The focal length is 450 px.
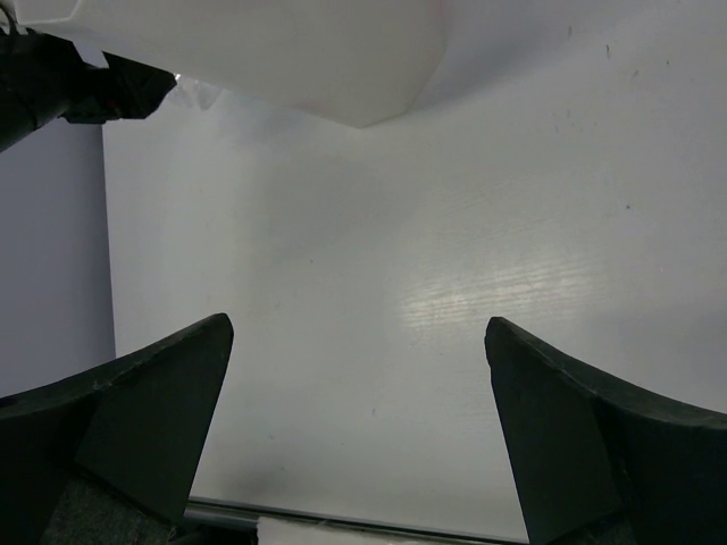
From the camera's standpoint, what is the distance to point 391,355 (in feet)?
1.45

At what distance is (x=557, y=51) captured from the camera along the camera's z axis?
1.173ft

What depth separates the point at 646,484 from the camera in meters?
0.06

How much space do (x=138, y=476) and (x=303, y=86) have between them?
1.038ft

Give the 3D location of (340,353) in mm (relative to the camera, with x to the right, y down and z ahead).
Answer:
(-36, 91, 479)

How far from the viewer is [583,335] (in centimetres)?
33.9

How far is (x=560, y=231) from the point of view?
351 mm

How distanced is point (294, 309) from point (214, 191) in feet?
0.75

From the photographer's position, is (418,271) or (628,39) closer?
(628,39)

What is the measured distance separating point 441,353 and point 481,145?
19.0 centimetres

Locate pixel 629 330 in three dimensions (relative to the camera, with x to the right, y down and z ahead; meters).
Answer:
(0.186, 0.045, 0.321)

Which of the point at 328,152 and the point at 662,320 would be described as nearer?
the point at 662,320

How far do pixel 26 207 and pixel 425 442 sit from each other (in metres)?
0.78

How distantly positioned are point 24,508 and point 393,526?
0.43m

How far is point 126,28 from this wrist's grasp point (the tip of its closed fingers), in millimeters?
218

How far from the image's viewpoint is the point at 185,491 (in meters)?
0.12

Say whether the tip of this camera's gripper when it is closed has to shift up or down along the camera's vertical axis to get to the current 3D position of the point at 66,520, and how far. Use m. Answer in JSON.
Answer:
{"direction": "down", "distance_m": 0.023}

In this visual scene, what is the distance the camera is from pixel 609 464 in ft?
0.23

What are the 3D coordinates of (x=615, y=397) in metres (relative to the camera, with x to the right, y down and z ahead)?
(0.043, 0.023, 0.079)

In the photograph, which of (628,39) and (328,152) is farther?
(328,152)

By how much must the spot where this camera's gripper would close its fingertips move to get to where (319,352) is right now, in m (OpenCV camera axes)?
(-0.054, 0.073, 0.347)

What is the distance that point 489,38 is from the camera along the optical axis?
0.39m

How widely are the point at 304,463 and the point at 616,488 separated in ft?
1.60

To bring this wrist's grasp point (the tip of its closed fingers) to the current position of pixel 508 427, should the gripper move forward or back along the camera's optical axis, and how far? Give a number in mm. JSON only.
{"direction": "back", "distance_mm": 25}

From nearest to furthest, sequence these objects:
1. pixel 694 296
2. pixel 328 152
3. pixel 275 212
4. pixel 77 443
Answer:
pixel 77 443 → pixel 694 296 → pixel 328 152 → pixel 275 212

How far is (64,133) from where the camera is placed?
83.2 cm

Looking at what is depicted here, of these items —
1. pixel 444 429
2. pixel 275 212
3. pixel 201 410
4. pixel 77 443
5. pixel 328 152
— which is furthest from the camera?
pixel 275 212
